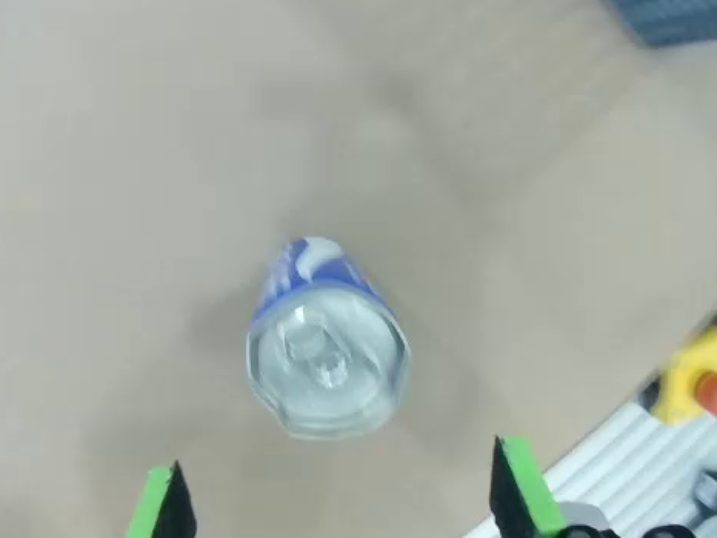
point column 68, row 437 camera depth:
29.8 centimeters.
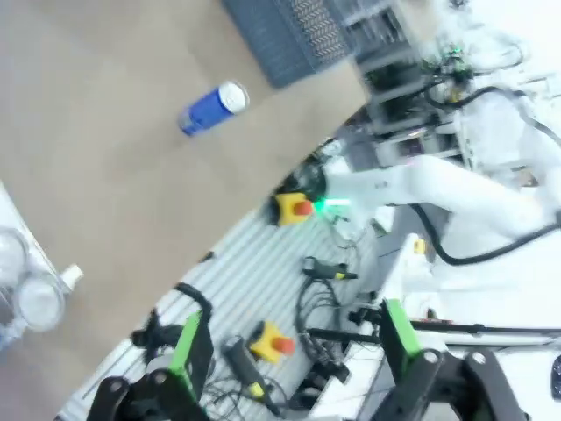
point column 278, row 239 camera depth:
84.1 centimeters.
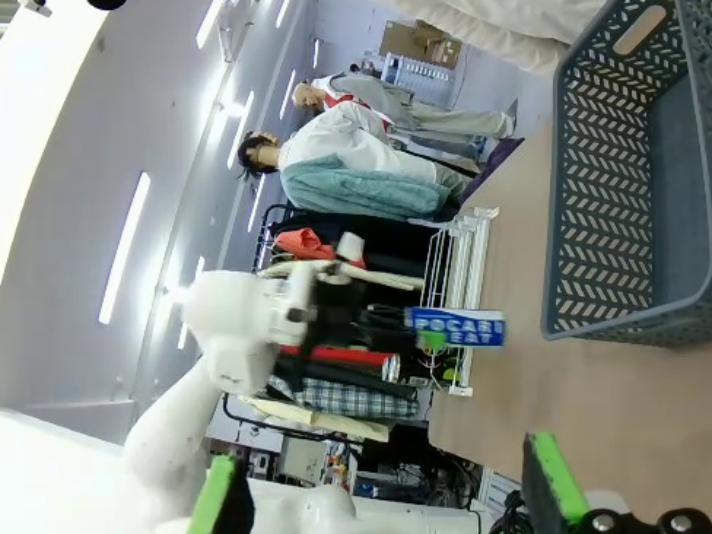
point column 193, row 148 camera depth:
350.3 centimeters.
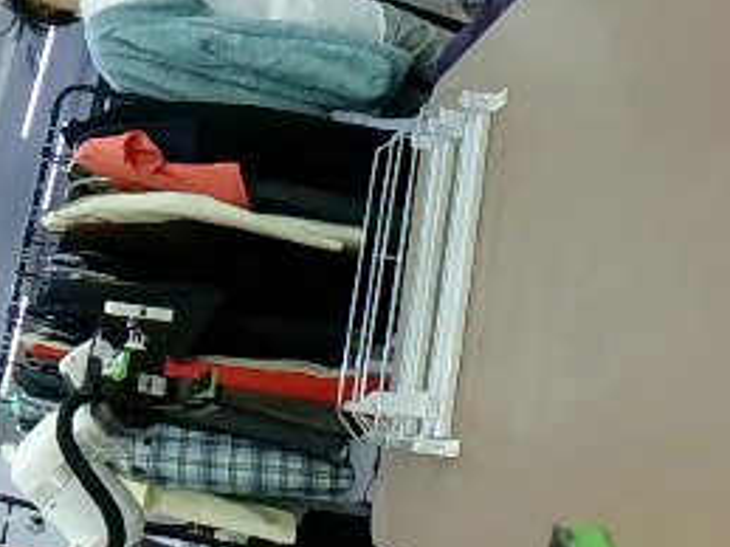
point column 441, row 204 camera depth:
126.4 centimeters.
